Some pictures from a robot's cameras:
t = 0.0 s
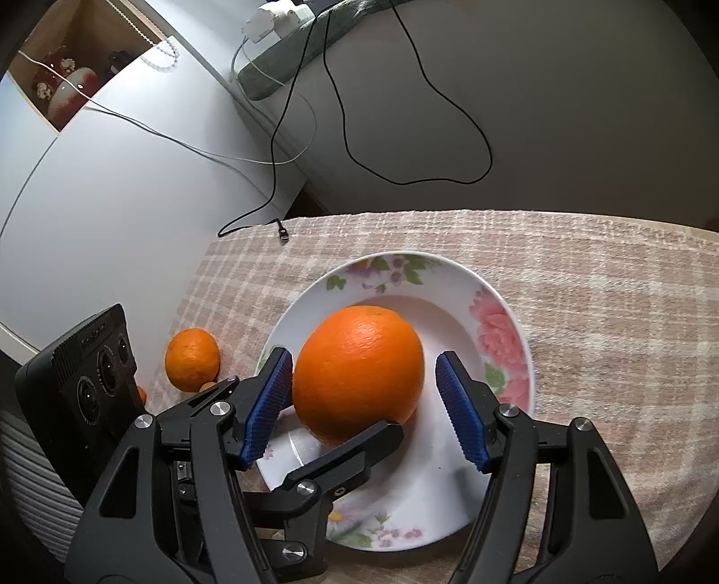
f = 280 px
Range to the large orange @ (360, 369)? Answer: 0.106 m
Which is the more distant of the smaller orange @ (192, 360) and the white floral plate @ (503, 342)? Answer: the smaller orange
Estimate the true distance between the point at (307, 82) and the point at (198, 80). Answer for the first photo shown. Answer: 0.247 m
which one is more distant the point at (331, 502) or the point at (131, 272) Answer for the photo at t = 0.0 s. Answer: the point at (131, 272)
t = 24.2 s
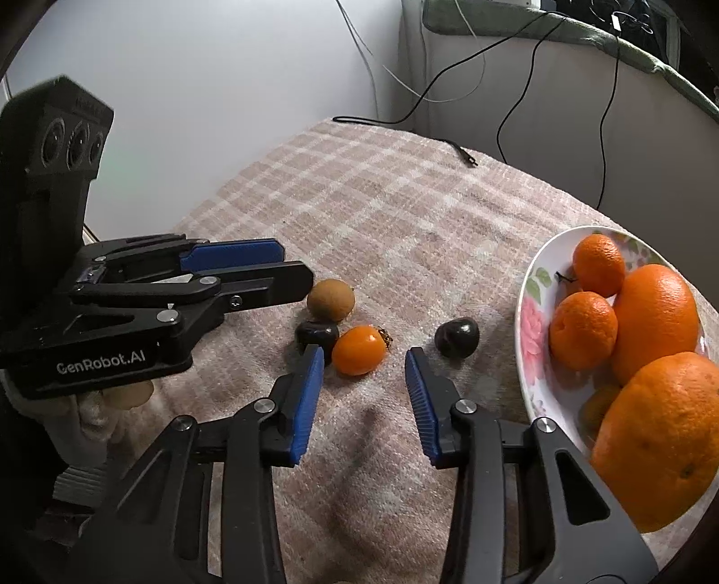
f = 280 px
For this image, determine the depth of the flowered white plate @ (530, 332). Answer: 0.114 m
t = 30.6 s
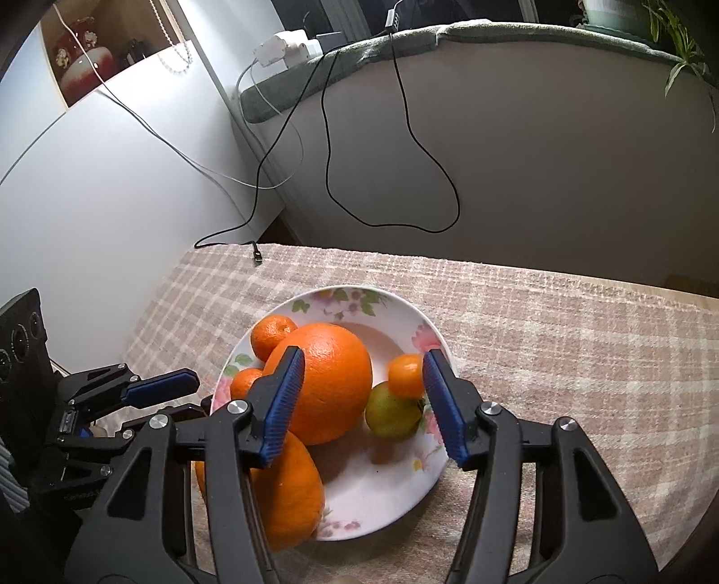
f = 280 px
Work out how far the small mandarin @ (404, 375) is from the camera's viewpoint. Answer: 0.132 m
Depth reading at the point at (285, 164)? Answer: 0.559 m
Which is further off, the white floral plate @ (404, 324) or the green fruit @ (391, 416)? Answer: the white floral plate
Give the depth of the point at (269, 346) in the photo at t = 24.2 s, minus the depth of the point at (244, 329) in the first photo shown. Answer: -0.113 m
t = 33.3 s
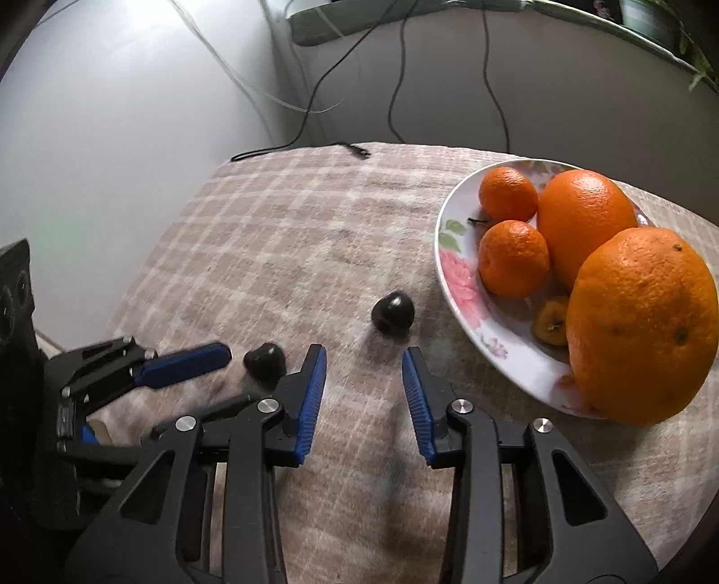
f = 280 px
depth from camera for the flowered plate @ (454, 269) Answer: 0.133 m
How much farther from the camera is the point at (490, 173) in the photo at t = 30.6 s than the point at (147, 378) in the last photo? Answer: 0.291 m
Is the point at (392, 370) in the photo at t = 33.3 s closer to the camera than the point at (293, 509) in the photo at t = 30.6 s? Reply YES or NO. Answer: NO
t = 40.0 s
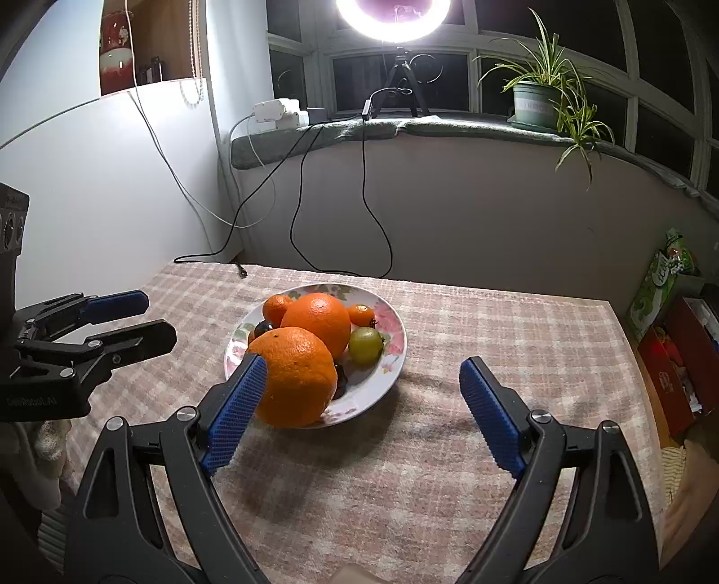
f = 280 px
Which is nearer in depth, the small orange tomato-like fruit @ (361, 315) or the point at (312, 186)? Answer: the small orange tomato-like fruit @ (361, 315)
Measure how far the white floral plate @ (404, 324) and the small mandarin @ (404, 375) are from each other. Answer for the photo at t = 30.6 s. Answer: 0.052 m
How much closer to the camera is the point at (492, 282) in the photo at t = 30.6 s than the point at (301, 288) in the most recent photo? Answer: 0.113 m
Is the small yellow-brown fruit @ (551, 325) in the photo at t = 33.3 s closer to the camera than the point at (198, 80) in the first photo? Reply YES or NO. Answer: YES
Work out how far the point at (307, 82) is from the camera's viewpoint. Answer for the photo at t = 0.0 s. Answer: 0.380 m
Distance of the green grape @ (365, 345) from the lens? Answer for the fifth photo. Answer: 0.246 m
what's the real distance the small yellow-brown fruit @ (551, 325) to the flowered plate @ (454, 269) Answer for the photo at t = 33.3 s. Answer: 0.057 m
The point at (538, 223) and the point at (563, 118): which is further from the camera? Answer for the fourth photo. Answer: the point at (563, 118)
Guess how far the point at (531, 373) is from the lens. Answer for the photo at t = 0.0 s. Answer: 0.100 m
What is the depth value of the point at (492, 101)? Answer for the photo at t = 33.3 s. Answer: 0.374 m
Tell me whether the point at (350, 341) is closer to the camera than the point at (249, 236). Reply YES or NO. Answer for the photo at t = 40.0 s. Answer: YES
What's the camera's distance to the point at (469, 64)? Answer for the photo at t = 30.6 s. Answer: 0.269 m
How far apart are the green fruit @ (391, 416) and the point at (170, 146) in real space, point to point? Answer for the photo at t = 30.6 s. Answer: 0.572 m
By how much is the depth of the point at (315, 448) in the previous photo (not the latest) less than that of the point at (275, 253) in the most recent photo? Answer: 0.624 m
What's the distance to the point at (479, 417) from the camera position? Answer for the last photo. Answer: 0.090 m
